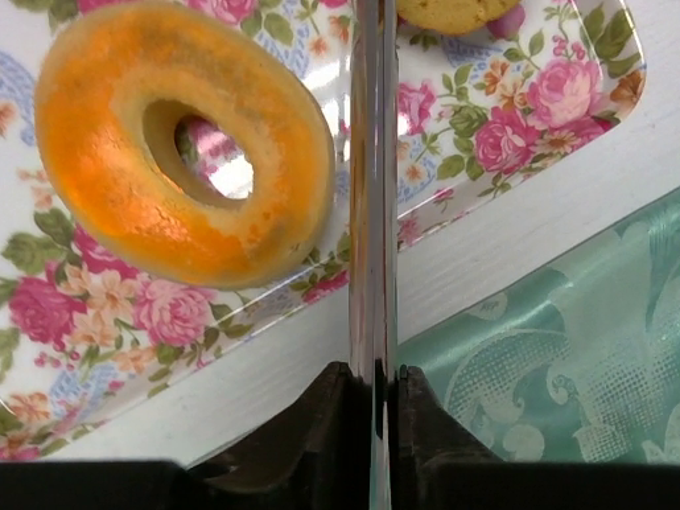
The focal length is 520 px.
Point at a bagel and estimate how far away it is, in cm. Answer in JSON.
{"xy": [135, 66], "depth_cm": 15.3}
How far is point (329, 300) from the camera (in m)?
0.214
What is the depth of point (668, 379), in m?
0.232
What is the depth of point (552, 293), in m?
0.212
